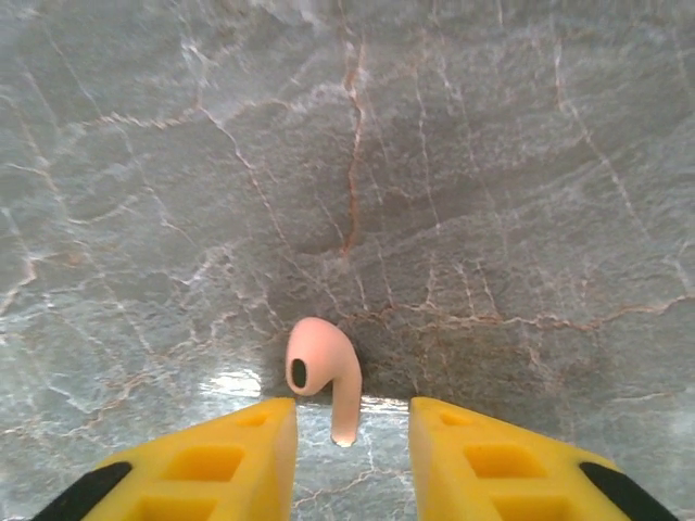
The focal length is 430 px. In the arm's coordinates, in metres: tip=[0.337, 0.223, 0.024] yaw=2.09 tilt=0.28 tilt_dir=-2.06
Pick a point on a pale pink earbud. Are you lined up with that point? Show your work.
Pale pink earbud: at (321, 357)
Going straight down, the gripper lands at: (356, 404)
Gap right in the picture ≈ -0.006 m
Gap up in the picture ≈ 0.015 m
Picture right, in the arm's axes = (cos(yaw), sin(yaw)) = (cos(2.09), sin(2.09)) = (-0.496, 0.868)
Picture up, in the arm's axes = (-sin(yaw), cos(yaw)) = (-0.868, -0.496)
Move = gap right × picture right + gap up × picture up = -0.006 × (-0.496, 0.868) + 0.015 × (-0.868, -0.496) = (-0.010, -0.013) m
Goal = tip + move = (0.337, 0.223) + (-0.010, -0.013) = (0.327, 0.210) m
Length of the move = √((-0.010)² + (-0.013)²) = 0.016 m
Lined up (within 0.02 m)? 0.016 < 0.02, so yes
